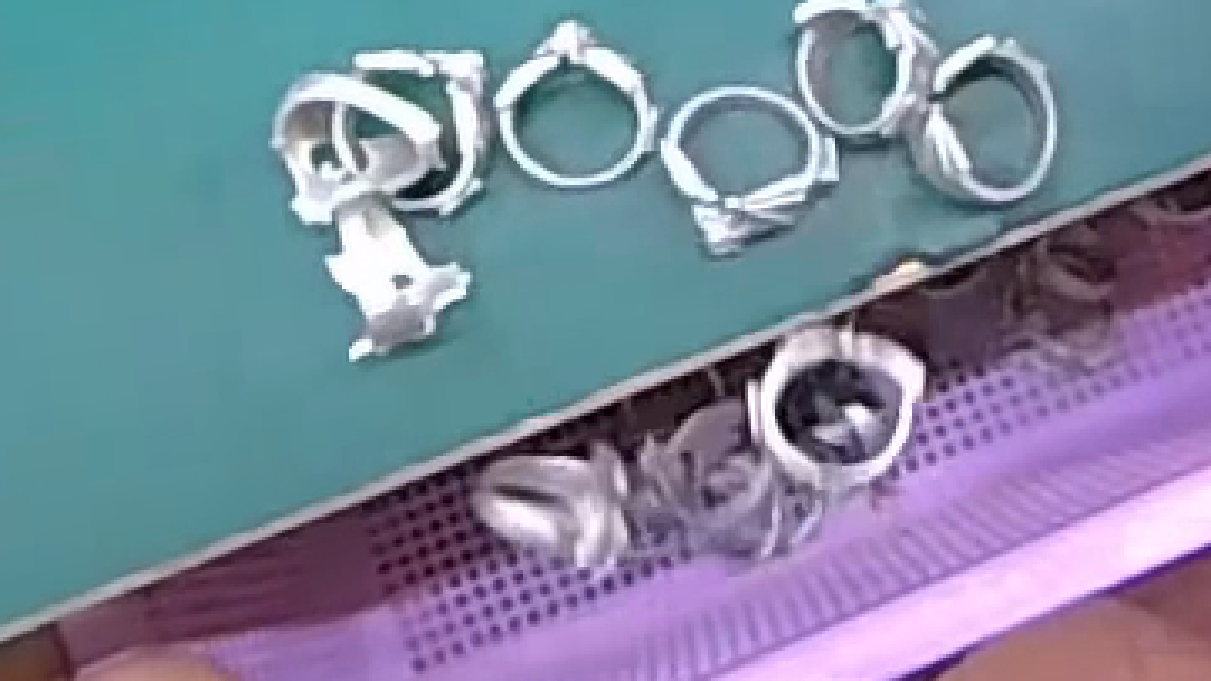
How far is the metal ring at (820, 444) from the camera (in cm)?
29.8
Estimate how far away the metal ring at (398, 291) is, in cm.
28.9
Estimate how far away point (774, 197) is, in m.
0.290
